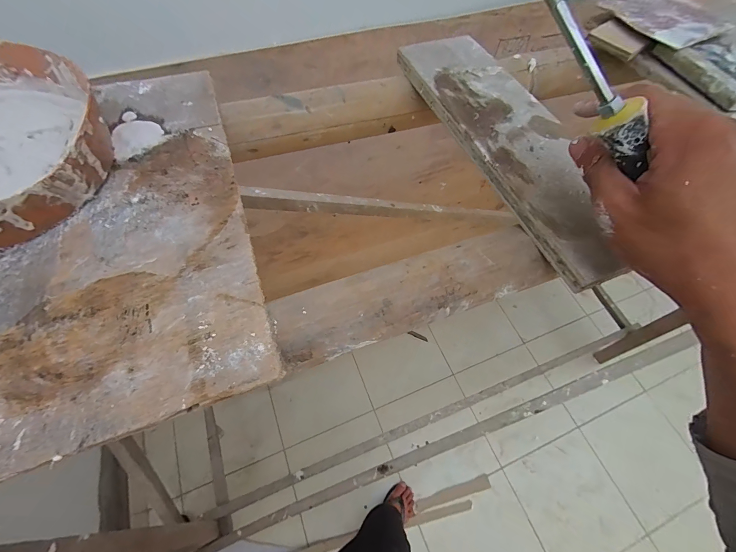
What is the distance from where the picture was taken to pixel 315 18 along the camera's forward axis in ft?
2.081

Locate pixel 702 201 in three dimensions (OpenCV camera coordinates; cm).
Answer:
(16.9, -3.8, 15.8)

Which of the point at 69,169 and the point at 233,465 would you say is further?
the point at 233,465

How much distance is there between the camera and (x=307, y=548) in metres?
1.122

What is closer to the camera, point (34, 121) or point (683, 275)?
point (683, 275)

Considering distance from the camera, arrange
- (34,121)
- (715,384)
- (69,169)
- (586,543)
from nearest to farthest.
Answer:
(715,384) → (69,169) → (34,121) → (586,543)

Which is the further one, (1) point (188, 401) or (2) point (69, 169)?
(2) point (69, 169)

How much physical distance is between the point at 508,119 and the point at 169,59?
555 millimetres

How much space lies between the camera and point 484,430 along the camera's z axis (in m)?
0.715

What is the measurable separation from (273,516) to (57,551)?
0.653 m

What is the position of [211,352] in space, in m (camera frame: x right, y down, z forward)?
(-0.099, 0.049, 0.199)

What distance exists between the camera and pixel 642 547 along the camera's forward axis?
1133 millimetres

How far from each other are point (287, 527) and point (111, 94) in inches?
54.86

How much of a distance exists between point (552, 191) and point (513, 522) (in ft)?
4.647

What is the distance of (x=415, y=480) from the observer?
4.039ft

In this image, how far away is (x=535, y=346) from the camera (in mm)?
1424

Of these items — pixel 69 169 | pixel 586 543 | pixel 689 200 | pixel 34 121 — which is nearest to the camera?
pixel 689 200

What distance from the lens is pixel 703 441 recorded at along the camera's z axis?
216 millimetres

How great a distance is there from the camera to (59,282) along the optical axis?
21.5 centimetres

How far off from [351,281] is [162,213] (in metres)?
0.160

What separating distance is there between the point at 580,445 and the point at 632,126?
5.162 ft

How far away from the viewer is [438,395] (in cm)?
137.5

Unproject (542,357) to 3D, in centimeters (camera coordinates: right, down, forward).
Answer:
(74.2, 34.4, 132.8)
